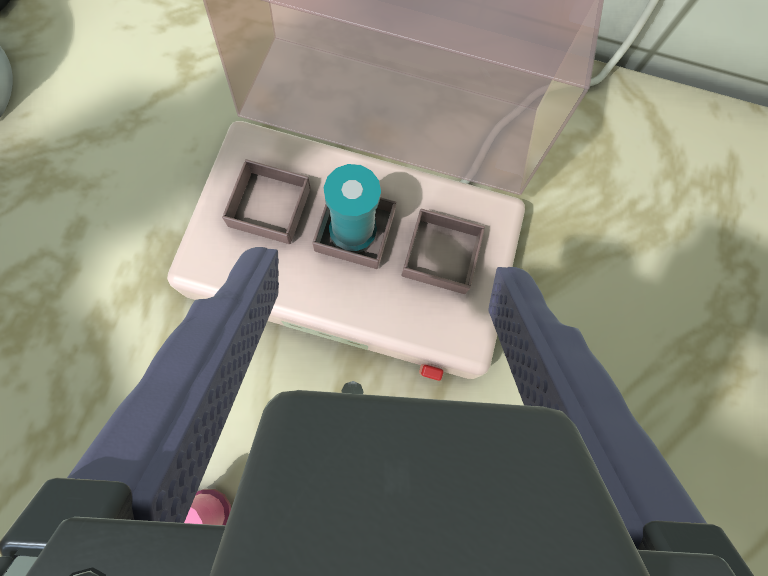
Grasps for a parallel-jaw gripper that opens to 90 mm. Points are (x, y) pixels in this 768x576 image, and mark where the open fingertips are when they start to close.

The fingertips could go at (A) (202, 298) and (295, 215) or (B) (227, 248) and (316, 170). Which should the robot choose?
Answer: B

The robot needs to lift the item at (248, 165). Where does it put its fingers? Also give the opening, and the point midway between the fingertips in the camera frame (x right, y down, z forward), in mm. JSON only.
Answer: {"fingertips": [[247, 261], [294, 154]], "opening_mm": 82, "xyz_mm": [-75, -55, 336]}

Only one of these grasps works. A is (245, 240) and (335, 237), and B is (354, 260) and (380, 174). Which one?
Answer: B

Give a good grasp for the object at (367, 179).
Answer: [[309, 213], [396, 212]]

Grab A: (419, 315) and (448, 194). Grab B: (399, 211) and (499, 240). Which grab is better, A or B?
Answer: A

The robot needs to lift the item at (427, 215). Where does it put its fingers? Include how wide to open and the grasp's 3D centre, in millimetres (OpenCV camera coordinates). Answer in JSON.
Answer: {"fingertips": [[434, 197], [452, 314]], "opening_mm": 82, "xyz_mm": [39, -22, 334]}

